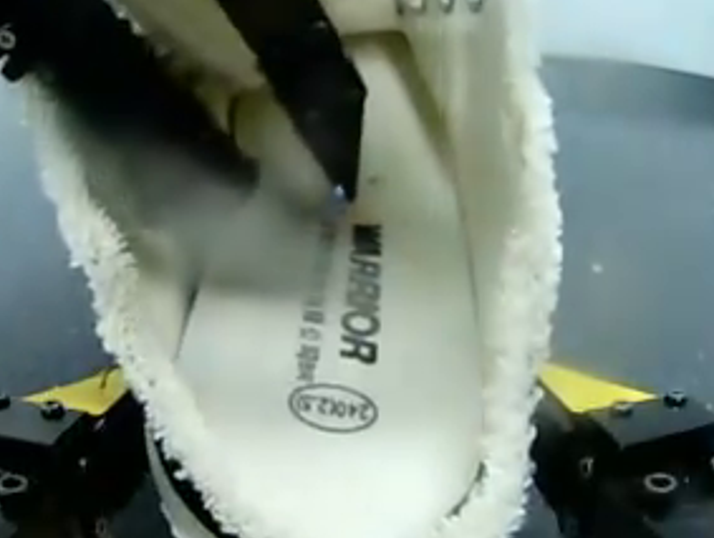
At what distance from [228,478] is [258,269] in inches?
2.44

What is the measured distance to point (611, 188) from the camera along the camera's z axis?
0.713 ft

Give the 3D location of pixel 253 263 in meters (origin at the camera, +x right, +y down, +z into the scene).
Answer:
(-0.026, -0.001, 0.135)

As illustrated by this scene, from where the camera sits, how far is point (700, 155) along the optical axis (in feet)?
0.828

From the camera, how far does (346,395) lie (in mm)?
107

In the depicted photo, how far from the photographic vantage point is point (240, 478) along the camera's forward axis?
3.42 inches

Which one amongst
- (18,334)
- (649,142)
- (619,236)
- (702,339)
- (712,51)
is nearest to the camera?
(18,334)

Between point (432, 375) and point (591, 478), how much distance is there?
1.68 inches

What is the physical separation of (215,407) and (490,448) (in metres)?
0.053

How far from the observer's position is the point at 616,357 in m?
0.153

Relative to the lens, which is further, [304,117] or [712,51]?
[712,51]

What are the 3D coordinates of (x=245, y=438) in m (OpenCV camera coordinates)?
(-0.020, 0.032, 0.096)

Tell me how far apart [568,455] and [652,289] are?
0.391 feet

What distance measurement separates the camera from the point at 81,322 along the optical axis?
13.9 centimetres

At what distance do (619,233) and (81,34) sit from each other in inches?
7.73

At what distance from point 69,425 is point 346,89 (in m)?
0.101

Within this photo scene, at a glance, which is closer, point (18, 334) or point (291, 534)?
point (291, 534)

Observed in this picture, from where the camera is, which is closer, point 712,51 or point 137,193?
point 137,193

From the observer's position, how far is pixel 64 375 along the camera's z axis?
12.6cm

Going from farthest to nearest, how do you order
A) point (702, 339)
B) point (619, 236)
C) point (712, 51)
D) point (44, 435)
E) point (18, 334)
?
point (712, 51), point (619, 236), point (702, 339), point (18, 334), point (44, 435)

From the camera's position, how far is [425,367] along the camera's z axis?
0.112 metres

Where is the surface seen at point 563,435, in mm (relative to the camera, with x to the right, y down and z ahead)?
(36, 30, 86)

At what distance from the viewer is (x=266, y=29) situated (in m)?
0.113
